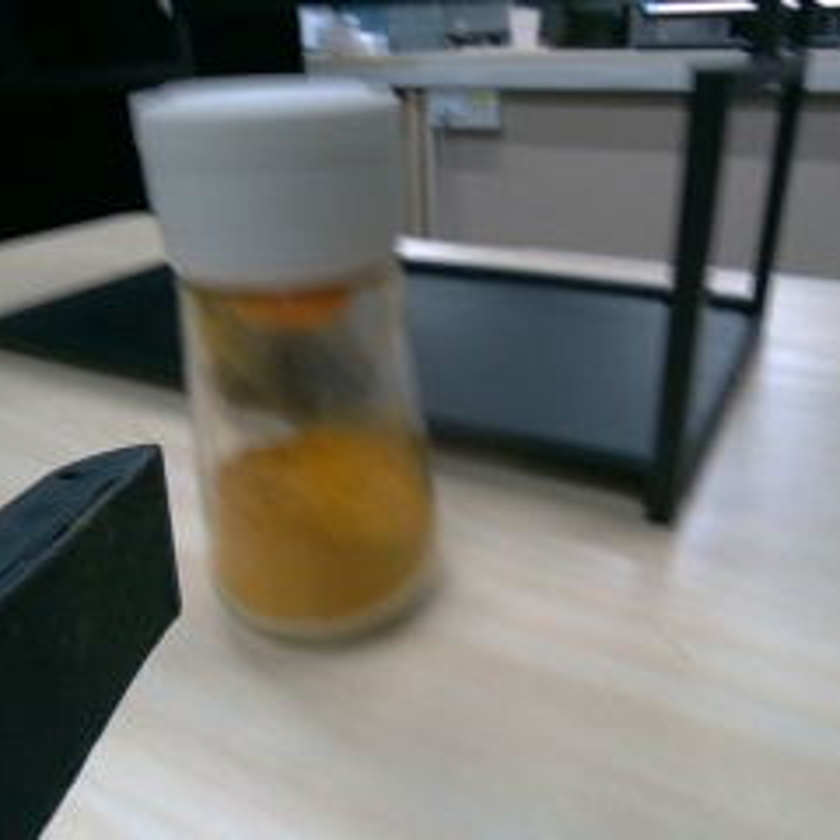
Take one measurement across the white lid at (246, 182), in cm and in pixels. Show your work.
Actual size ≈ 4.7 cm
Opposite edges: (148, 182), (400, 182)
Size in pixels = 400 - 148 = 252 px
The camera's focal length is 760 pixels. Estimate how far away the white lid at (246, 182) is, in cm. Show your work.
Distance = focal length · actual size / size in pixels = 760 · 4.7 / 252 = 14.2 cm
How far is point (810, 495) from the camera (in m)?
0.255
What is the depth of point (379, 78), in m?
1.736
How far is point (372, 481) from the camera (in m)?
0.175
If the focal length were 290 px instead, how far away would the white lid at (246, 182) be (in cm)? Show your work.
Distance = focal length · actual size / size in pixels = 290 · 4.7 / 252 = 5.4 cm
